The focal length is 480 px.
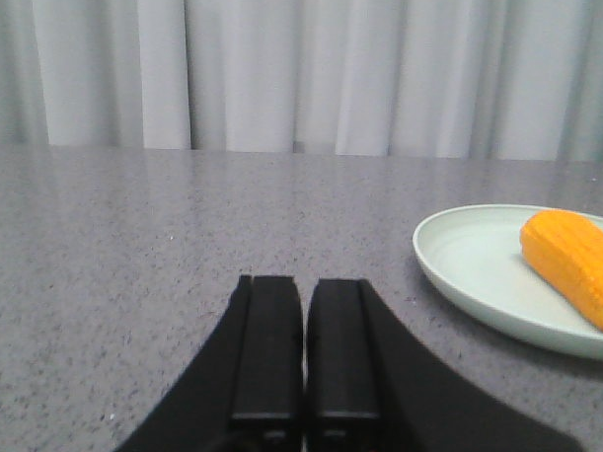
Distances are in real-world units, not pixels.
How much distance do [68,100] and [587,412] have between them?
72.4 centimetres

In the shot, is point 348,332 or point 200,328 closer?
point 348,332

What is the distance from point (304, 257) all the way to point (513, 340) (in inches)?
6.37

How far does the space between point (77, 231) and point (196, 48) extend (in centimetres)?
36.9

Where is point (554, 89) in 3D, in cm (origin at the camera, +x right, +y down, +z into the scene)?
(34.8, -18.8, 66.0)

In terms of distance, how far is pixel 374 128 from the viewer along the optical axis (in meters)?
0.697

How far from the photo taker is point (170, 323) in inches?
11.74

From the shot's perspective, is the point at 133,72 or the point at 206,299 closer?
the point at 206,299

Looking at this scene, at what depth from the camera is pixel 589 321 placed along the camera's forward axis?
30.5cm

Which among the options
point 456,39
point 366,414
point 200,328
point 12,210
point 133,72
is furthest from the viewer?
point 133,72

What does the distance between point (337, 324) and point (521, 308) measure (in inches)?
10.26

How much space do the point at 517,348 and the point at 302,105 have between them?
1.702 feet

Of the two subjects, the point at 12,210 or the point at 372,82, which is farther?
the point at 372,82

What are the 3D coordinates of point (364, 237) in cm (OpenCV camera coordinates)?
(5.6, 1.0, 42.6)

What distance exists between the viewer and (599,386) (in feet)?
0.829

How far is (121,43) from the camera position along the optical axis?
2.260 feet

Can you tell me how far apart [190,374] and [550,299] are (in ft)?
1.023

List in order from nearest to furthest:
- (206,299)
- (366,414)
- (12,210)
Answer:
1. (366,414)
2. (206,299)
3. (12,210)

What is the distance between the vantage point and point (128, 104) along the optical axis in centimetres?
72.5

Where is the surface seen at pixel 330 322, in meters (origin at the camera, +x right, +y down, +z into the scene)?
(0.006, 0.019, 0.098)

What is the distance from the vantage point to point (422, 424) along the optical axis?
0.064m

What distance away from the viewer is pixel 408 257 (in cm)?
39.2

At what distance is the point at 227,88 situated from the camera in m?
0.704
